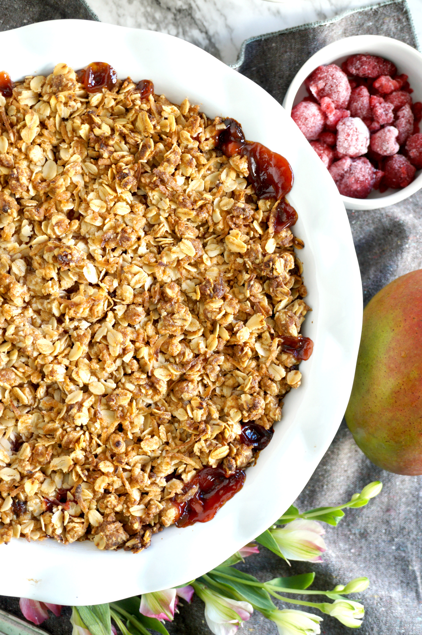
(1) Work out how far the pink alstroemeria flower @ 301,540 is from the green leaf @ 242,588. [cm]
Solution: Roughly 4.1 cm
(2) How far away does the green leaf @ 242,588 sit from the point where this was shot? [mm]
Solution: Roughly 396 mm
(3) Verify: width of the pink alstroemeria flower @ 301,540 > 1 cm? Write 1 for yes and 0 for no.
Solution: 1
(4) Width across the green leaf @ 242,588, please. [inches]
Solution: Roughly 0.6 in
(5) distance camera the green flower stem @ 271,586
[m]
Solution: Roughly 0.400 m
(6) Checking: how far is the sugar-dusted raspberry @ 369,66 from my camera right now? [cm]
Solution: Roughly 41.6 cm
